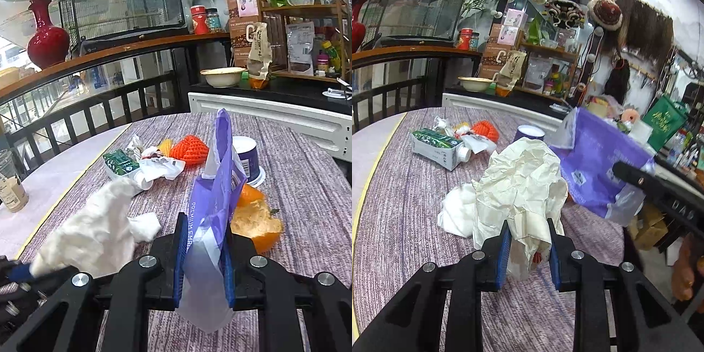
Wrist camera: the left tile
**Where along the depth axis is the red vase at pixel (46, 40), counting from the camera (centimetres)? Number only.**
76.9

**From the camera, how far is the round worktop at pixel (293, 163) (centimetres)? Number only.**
36.4

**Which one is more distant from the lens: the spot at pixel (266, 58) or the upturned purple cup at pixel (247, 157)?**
spot at pixel (266, 58)

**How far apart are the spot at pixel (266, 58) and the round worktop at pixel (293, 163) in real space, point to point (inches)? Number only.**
20.0

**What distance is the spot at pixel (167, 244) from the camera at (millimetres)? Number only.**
93

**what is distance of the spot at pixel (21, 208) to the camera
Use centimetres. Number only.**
42.1

